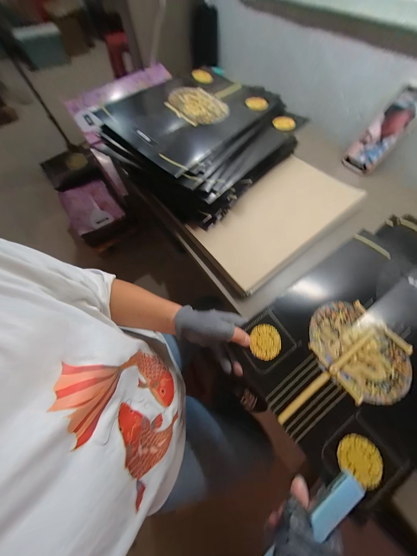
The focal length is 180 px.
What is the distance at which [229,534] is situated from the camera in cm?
76.6

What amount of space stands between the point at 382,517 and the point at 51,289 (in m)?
0.856

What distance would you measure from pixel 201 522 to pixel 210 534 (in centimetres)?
5.5

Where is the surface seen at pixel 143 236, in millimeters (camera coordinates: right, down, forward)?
(-464, -295, 1274)

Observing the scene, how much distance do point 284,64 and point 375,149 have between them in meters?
0.446

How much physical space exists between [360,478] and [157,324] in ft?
1.184

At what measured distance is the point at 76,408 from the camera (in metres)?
0.165

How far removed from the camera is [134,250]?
132.8 cm

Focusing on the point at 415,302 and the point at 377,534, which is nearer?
the point at 415,302

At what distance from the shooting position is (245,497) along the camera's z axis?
0.842 meters

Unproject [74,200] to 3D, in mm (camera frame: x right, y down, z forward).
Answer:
(-898, -522, 1200)

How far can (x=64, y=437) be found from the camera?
0.152m

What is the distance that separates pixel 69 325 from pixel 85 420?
0.326 ft

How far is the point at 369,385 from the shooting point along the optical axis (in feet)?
0.910

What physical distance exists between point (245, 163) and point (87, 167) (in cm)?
139.2

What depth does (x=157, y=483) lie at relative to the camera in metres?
0.242

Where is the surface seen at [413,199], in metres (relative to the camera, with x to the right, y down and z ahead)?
(0.484, -0.185, 0.423)

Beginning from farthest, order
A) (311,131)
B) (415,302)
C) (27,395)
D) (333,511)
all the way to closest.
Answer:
1. (311,131)
2. (415,302)
3. (333,511)
4. (27,395)

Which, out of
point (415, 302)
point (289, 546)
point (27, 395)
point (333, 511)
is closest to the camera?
point (27, 395)

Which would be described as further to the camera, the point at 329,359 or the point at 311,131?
the point at 311,131

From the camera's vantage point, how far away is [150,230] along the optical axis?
4.020ft

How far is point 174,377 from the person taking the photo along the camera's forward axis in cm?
34.7
